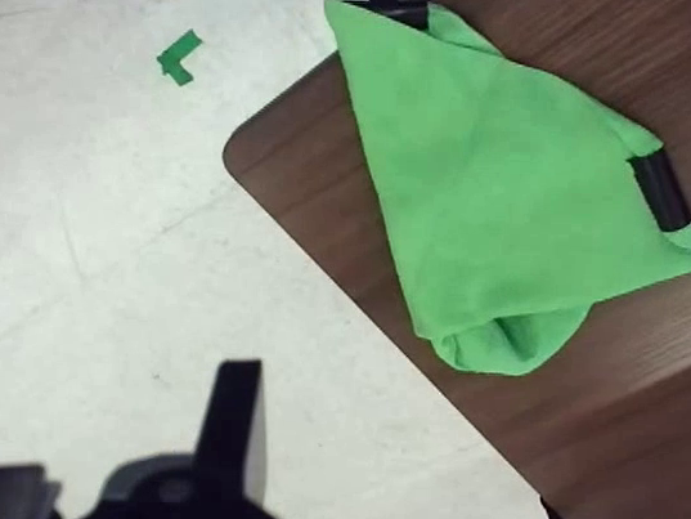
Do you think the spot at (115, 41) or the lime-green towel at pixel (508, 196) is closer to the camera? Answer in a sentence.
The lime-green towel at pixel (508, 196) sits closer.
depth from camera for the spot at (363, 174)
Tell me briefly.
1.8 ft or so.
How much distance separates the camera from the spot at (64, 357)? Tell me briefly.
Roughly 5.7 ft from the viewpoint.
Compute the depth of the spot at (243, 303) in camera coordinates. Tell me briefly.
5.2 ft, roughly.
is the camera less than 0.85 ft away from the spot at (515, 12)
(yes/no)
no
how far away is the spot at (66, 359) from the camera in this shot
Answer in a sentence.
I'd estimate 5.7 ft.
